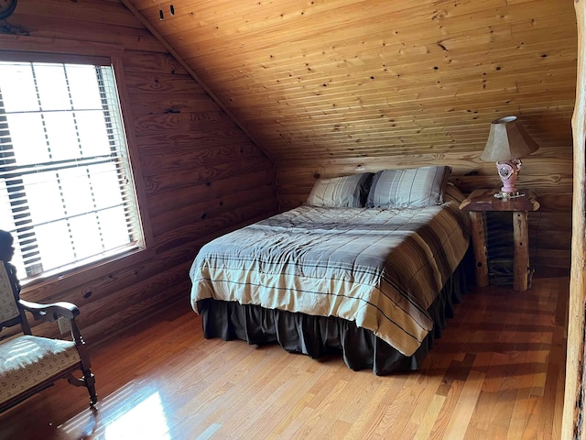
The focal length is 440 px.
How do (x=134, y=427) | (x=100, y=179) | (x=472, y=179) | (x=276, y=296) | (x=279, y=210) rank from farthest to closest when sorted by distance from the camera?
(x=279, y=210) > (x=472, y=179) > (x=100, y=179) > (x=276, y=296) > (x=134, y=427)

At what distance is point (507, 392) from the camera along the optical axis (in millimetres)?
1997

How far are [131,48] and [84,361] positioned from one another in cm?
214

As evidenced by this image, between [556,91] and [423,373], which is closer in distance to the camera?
[423,373]

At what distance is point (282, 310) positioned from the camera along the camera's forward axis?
256 cm

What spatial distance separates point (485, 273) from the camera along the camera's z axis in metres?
3.19

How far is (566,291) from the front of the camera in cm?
298

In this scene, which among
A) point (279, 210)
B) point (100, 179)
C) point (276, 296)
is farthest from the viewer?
point (279, 210)

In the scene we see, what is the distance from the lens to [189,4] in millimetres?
2889

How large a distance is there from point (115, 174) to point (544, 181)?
3157 millimetres

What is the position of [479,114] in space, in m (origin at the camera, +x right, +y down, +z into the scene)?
(1.34, -0.76, 3.18)

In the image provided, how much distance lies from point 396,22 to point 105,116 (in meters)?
1.99

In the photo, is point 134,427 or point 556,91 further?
point 556,91

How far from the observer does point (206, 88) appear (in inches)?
148

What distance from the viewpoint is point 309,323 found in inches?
98.2

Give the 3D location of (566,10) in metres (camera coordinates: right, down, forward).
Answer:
(1.39, -1.06, 2.25)

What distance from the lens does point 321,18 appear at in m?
2.70

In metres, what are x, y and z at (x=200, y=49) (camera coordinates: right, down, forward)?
(-0.69, -1.27, 3.32)

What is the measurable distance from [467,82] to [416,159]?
39.8 inches

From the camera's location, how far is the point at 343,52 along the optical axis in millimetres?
2922

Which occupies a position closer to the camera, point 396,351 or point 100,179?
point 396,351

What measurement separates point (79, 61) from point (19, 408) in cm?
205

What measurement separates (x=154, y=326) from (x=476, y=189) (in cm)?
272
